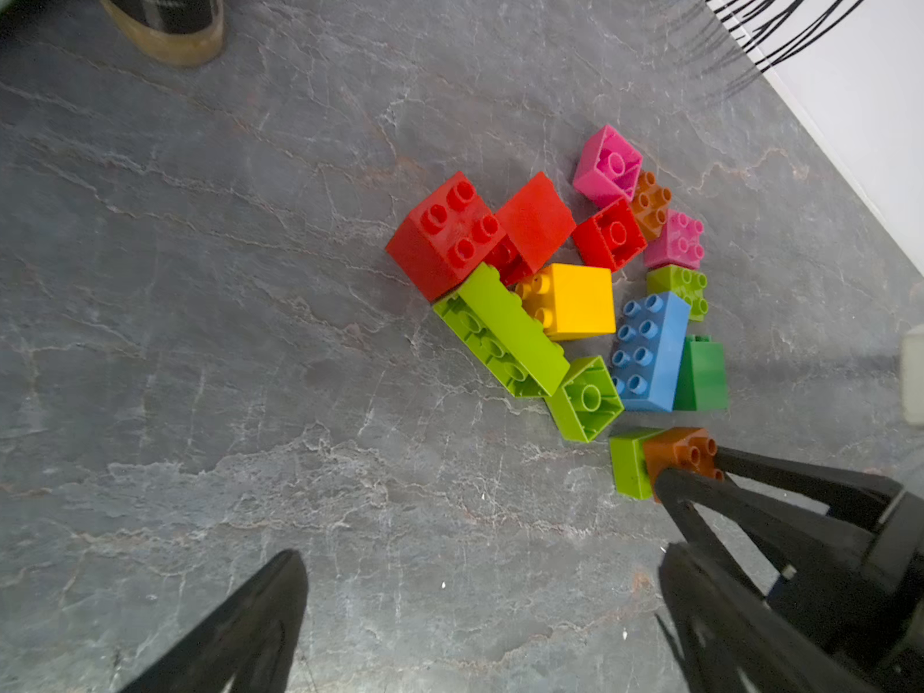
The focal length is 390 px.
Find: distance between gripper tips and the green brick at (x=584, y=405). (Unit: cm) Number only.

12.0

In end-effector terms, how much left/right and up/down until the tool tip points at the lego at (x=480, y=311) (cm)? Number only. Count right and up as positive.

(+0.1, +2.6)

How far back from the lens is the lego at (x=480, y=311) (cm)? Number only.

16.6

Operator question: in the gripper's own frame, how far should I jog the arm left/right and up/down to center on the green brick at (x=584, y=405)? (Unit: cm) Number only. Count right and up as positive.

(+5.4, -2.7)

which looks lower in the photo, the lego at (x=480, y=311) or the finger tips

the finger tips

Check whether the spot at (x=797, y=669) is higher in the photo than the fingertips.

no

